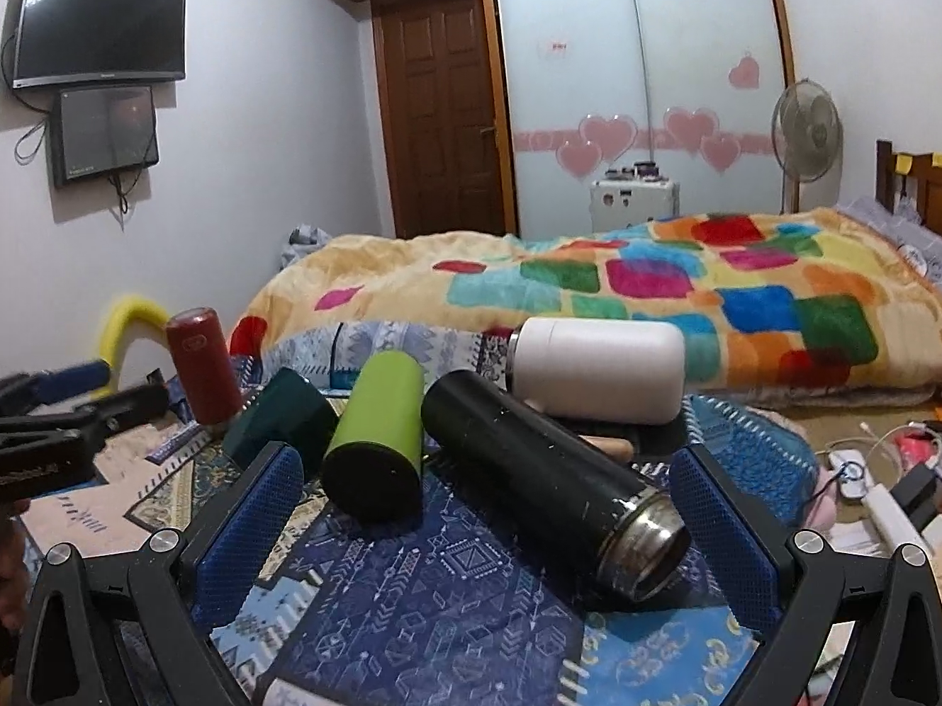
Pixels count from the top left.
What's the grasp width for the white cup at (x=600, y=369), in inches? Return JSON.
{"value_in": 3.1}
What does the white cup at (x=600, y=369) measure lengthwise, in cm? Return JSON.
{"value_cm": 13.6}
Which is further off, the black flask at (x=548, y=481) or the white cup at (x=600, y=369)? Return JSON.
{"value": "white cup"}
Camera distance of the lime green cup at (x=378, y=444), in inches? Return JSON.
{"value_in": 9.9}
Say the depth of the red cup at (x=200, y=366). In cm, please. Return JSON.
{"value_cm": 34.9}
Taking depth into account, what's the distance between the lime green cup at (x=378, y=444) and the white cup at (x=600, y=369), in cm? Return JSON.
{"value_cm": 16.7}
